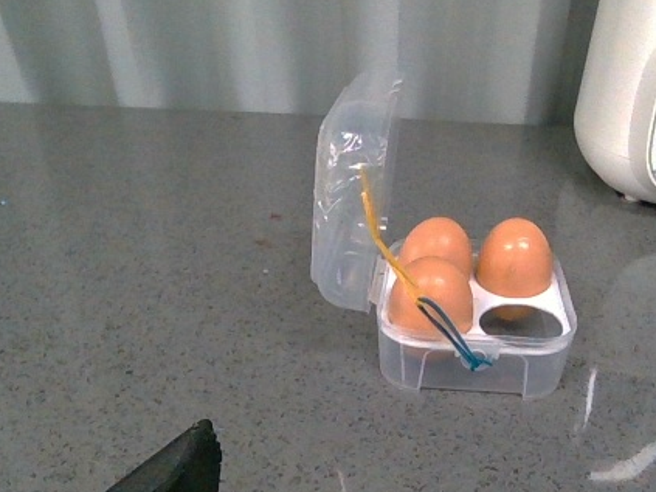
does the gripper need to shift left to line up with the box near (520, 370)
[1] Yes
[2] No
[2]
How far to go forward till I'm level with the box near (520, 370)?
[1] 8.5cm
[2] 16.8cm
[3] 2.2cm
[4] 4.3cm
[2]
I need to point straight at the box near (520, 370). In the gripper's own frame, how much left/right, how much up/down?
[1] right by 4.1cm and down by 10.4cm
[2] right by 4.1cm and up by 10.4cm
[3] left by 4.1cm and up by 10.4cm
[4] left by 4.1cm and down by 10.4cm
[1]
